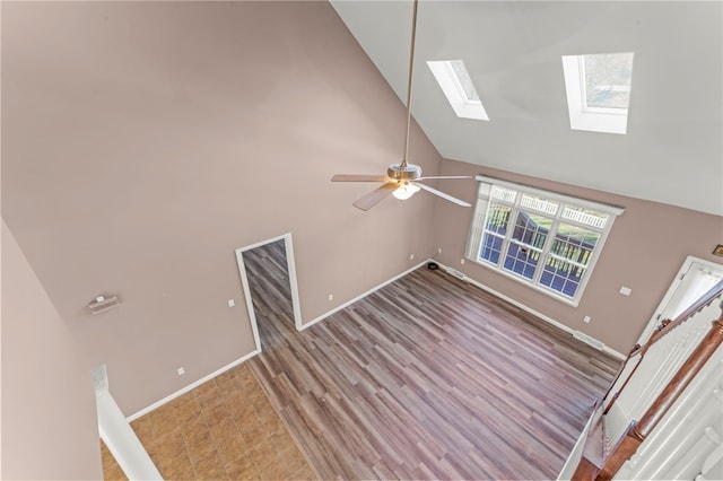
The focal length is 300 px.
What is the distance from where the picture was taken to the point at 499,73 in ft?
11.2

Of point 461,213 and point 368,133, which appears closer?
point 368,133

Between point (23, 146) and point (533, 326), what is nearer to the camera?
point (23, 146)

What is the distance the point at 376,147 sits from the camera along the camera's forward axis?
517cm

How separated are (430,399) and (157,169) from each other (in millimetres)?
4589

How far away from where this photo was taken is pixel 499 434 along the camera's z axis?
3.92m

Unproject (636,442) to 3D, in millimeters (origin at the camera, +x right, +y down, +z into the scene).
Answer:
(1613, 1182, 1740)

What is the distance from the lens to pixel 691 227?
409 cm

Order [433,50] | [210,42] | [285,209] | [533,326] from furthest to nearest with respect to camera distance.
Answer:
[533,326], [285,209], [433,50], [210,42]

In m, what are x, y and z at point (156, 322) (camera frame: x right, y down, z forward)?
(-2.57, 1.03, 3.71)

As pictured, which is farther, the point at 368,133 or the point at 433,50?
the point at 368,133

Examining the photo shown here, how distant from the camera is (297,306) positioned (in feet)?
17.1

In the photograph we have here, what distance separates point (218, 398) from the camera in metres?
4.32

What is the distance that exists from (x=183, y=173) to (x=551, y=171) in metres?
5.36

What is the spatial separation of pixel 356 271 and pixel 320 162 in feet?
7.80

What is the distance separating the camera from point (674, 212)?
419 cm

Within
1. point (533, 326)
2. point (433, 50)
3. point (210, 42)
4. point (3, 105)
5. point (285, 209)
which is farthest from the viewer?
point (533, 326)

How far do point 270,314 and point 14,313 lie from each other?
510cm

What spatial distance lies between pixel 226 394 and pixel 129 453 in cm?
290

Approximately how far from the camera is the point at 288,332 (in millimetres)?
5430

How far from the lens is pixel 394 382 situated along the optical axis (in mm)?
4578

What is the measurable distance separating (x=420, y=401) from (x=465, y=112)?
14.7 ft

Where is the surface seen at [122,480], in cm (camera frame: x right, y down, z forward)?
(-270, 271, 335)
